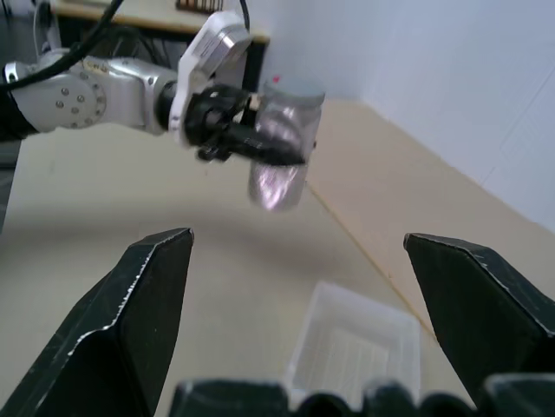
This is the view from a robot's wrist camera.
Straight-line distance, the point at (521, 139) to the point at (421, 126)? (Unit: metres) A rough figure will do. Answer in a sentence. As the crow flies, the point at (521, 139) to the point at (421, 126) is 0.22 metres.
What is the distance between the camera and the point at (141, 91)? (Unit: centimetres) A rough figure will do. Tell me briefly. The point at (141, 91) is at a depth of 30 centimetres.
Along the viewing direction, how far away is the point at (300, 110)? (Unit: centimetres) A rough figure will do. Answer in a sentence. The distance from the camera to the point at (300, 110) is 28 centimetres.
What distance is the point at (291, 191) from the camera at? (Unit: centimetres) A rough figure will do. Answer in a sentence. Along the camera's viewing axis, the point at (291, 191) is 32 centimetres out.
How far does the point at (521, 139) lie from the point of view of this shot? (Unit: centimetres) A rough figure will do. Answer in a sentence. The point at (521, 139) has a depth from the camera of 62 centimetres.
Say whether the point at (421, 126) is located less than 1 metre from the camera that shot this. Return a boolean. True
